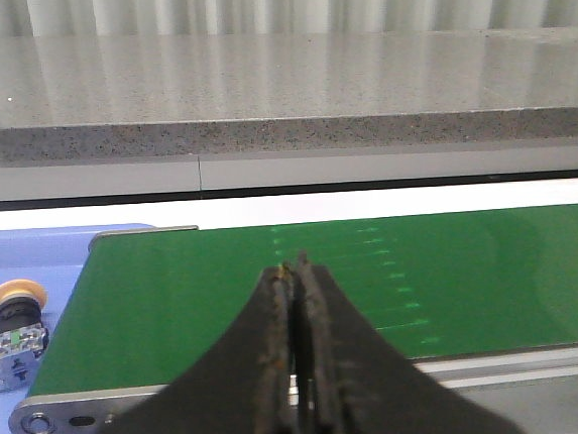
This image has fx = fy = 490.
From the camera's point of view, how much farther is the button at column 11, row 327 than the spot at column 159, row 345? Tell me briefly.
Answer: About 0.070 m.
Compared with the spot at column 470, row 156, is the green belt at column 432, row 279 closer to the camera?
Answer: yes
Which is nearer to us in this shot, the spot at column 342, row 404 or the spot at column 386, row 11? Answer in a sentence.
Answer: I'd say the spot at column 342, row 404.
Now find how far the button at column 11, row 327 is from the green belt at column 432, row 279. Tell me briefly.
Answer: 0.285 m
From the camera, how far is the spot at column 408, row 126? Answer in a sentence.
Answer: The spot at column 408, row 126 sits about 0.561 m away.
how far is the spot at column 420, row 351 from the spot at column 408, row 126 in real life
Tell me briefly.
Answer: ~0.346 m
